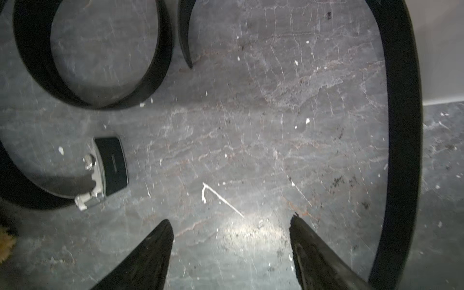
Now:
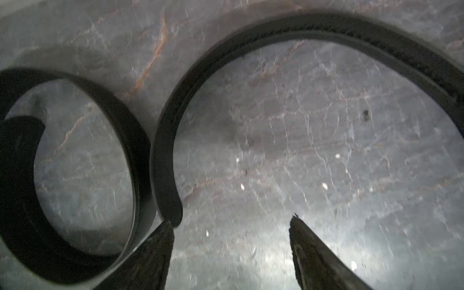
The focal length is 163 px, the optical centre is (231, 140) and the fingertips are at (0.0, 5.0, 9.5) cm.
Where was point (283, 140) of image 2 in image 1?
[272, 26]
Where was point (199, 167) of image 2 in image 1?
[207, 40]
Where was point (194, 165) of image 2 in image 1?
[203, 38]
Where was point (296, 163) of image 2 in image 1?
[279, 44]
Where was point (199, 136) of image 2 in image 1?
[211, 15]
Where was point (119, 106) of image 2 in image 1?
out of view
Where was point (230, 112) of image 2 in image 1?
[236, 0]
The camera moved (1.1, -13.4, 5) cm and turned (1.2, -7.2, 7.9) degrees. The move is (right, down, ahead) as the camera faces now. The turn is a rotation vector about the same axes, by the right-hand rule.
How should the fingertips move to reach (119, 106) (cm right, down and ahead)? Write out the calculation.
In image 1: out of view, so can't triangulate
Depth by eye ≈ 15.5 cm
Right of the camera ≈ -10.7 cm
Down from the camera ≈ -3.0 cm
Offset = (right, down, depth) - fingertips = (-10.7, -3.0, 15.5) - (0.0, 5.0, 9.5) = (-10.7, -8.0, 6.0) cm
If I closed now, would that point be between the fingertips? no
